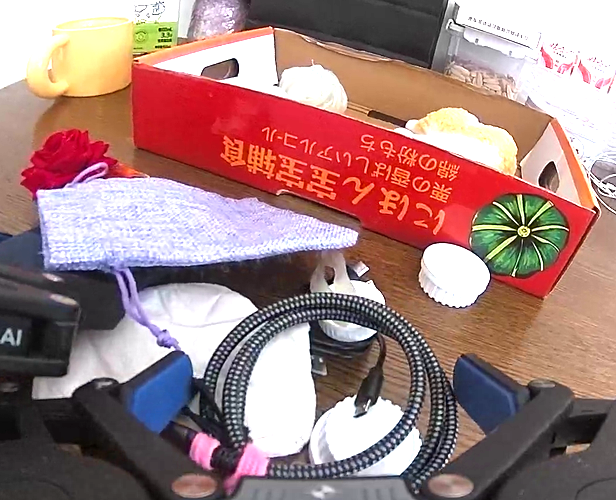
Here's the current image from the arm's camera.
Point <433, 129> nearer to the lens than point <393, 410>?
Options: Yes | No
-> No
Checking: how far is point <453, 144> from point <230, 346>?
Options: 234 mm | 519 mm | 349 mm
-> 234 mm
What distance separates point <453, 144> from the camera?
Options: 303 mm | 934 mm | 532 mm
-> 303 mm
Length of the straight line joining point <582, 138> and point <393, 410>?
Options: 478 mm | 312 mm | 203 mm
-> 478 mm
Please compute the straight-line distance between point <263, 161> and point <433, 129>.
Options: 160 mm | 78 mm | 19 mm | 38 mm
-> 160 mm
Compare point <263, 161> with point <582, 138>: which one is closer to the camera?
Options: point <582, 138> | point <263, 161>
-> point <263, 161>
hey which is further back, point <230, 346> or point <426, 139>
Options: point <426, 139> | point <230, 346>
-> point <426, 139>
